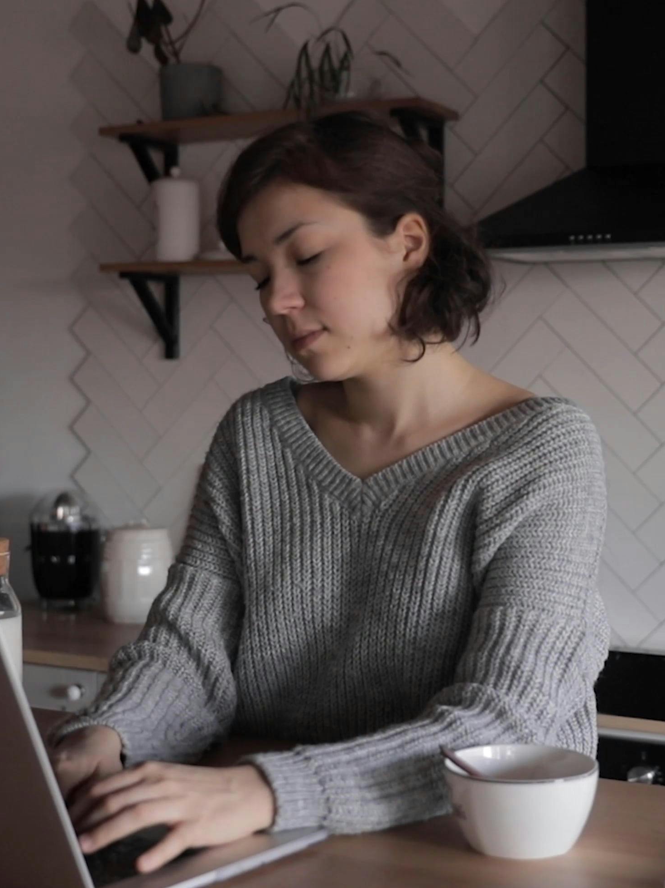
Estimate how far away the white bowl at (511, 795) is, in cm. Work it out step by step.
Opposite edges: (444, 775), (598, 775)
Physical size ≈ 10.3 cm
Size in pixels = 598 - 444 = 154 px
Focal length ≈ 1470 px
Depth = focal length * physical size / size in pixels = 1470 * 10.3 / 154 = 98.3 cm
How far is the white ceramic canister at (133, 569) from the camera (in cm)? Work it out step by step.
Opposite edges: (137, 525), (137, 625)
Physical size ≈ 19.9 cm
Size in pixels = 625 - 525 = 100 px
Depth = focal length * physical size / size in pixels = 1470 * 19.9 / 100 = 292.5 cm
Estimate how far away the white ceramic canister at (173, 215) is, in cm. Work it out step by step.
Opposite edges: (175, 168), (180, 262)
Physical size ≈ 18.9 cm
Size in pixels = sqrt((180 - 175)^2 + (262 - 168)^2) = 94 px
Depth = focal length * physical size / size in pixels = 1470 * 18.9 / 94 = 295.6 cm
